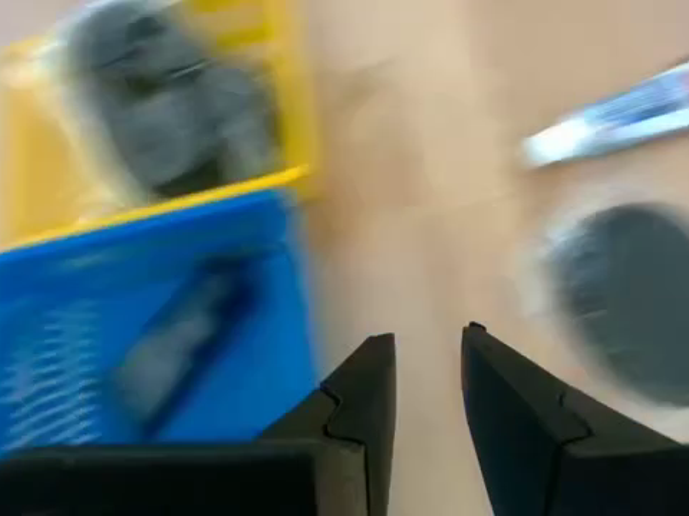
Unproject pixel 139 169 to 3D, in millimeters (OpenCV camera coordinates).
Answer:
(-100, -43, 236)

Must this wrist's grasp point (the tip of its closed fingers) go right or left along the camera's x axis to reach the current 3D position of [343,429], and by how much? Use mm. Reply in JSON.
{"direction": "left", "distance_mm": 19}

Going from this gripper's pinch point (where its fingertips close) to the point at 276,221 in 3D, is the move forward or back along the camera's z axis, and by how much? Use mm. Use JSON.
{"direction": "forward", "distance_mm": 103}

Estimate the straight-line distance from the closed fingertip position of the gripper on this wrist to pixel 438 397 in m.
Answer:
0.123

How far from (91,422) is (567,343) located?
9.25 inches

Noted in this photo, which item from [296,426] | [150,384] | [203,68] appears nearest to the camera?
[296,426]

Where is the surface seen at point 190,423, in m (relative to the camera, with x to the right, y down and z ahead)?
(-0.079, 0.086, 0.245)

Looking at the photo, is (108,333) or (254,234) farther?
(108,333)

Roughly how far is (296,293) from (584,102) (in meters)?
0.180

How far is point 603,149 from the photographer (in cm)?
21.8

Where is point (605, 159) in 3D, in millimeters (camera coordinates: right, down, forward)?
(131, -49, 223)

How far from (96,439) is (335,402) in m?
0.215

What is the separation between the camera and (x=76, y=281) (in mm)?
241

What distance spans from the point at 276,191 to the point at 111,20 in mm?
117

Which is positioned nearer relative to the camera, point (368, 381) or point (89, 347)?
point (368, 381)

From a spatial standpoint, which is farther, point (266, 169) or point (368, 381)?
point (266, 169)

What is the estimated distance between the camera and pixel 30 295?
0.780ft

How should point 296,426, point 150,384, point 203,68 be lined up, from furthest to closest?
point 150,384, point 203,68, point 296,426

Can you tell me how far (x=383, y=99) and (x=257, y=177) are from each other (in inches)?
3.46

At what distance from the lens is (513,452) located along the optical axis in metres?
0.071

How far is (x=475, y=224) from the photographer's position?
9.14 inches

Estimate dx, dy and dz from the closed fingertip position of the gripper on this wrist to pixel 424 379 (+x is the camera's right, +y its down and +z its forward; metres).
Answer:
(0.020, 0.039, 0.114)

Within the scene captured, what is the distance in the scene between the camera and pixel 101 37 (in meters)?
0.228

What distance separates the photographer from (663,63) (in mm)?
225

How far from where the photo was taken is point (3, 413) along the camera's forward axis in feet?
0.702

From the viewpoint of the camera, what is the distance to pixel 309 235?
25.5 cm

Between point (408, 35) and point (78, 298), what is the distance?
9.12 inches
